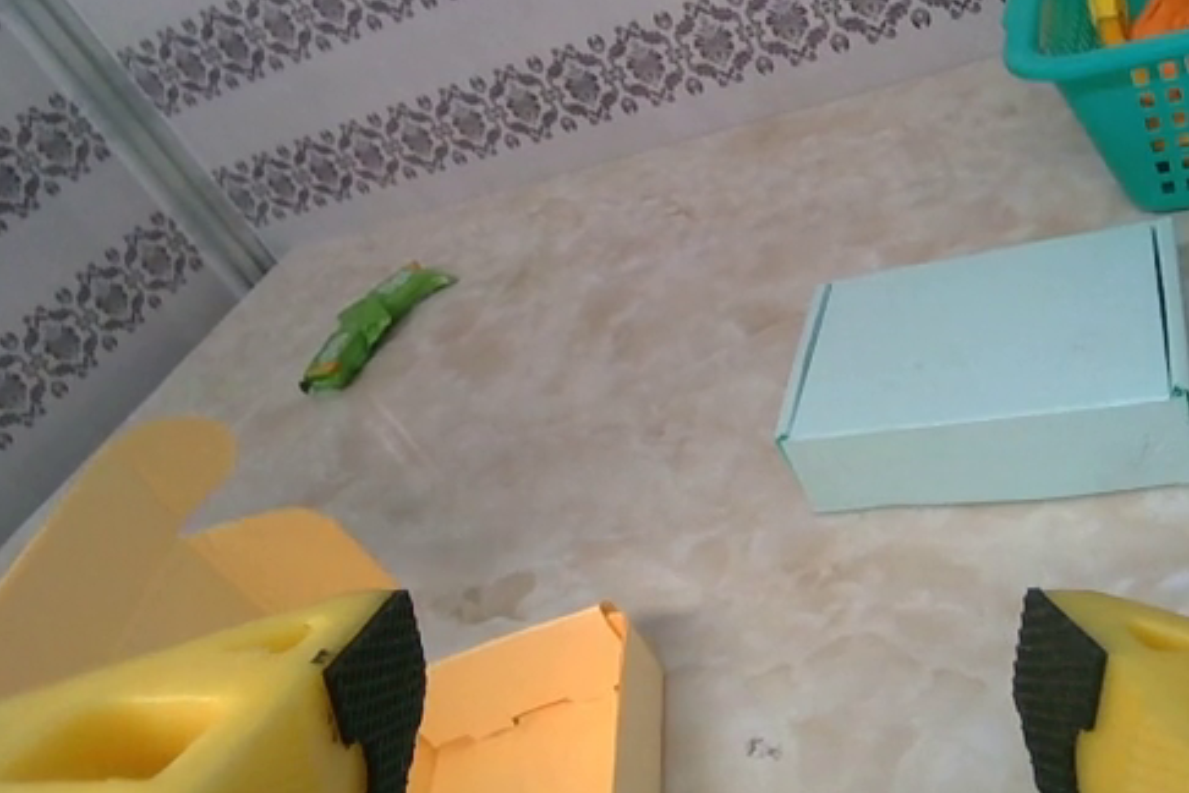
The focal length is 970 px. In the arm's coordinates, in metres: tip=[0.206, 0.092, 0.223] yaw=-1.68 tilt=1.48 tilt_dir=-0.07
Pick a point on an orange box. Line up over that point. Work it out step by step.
Orange box: pixel (532, 742)
Spot straight below the gripper: below the image
Gap right in the image ≈ -0.172 m
Gap up in the image ≈ 0.158 m
Image right, in the arm's axes = (cos(yaw), sin(yaw)) = (cos(-1.68), sin(-1.68)) = (-0.109, -0.994)
Image up, in the arm's axes = (-sin(yaw), cos(yaw)) = (0.994, -0.109)
Move = gap right · image right + gap up · image up = -0.172 · (-0.109, -0.994) + 0.158 · (0.994, -0.109) = (0.176, 0.154) m
Target = tip + move = (0.206, 0.092) + (0.176, 0.154) = (0.382, 0.246) m
Distance to move = √(0.176² + 0.154²) = 0.234 m
Lined up already (within 0.02 m)? 0.234 ≥ 0.02, so no
